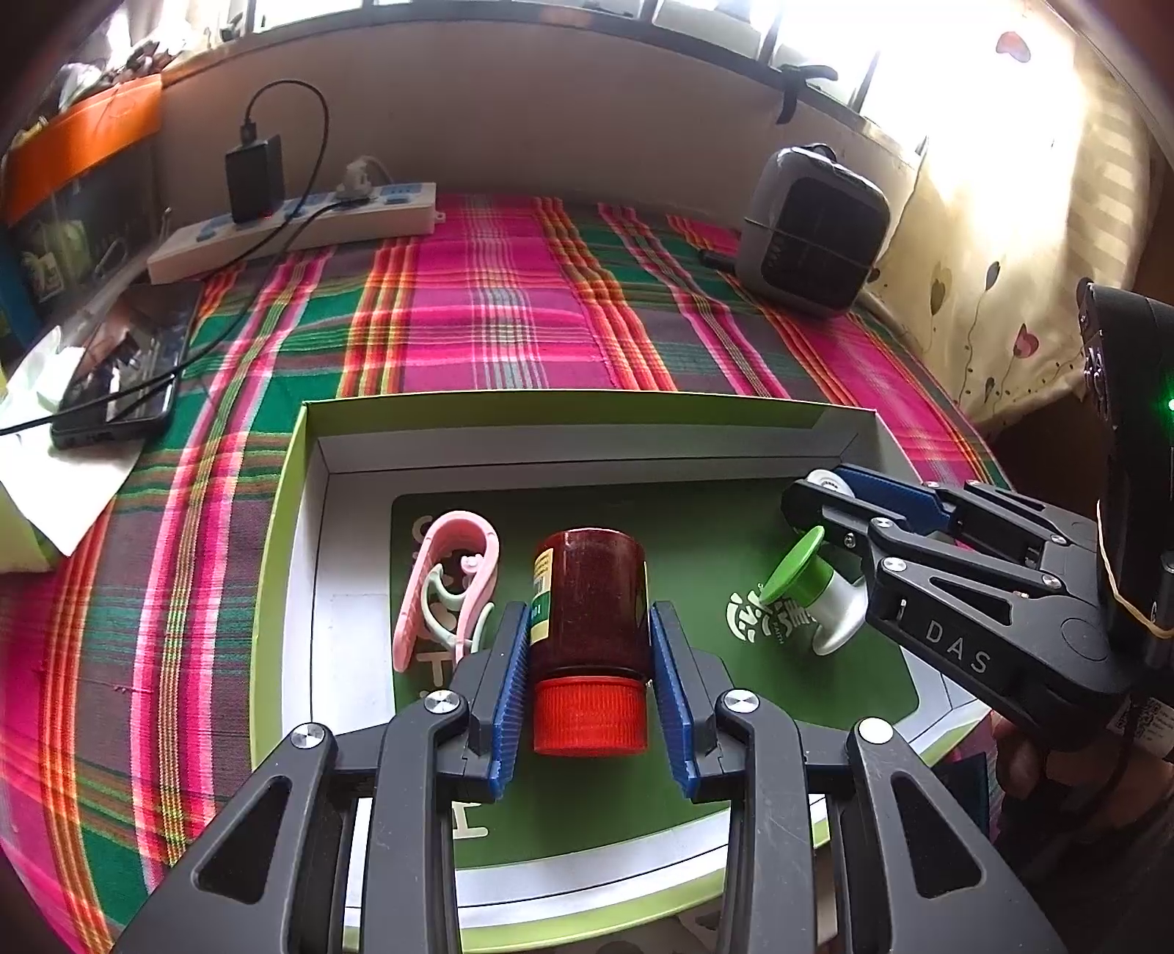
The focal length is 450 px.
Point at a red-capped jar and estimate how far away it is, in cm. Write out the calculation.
Location: (588, 607)
Opposite edges: (530, 642), (649, 642)
Apparent size = 649 - 530 = 119 px
Actual size: about 2.9 cm
Depth = focal length * actual size / apparent size = 450 * 2.9 / 119 = 11.0 cm
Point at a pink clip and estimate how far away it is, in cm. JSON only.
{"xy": [454, 531], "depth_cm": 12.6}
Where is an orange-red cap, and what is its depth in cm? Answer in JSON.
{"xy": [588, 717], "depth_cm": 9.0}
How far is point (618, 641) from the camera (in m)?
0.100
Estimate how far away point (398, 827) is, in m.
0.047
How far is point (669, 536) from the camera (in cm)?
16.1
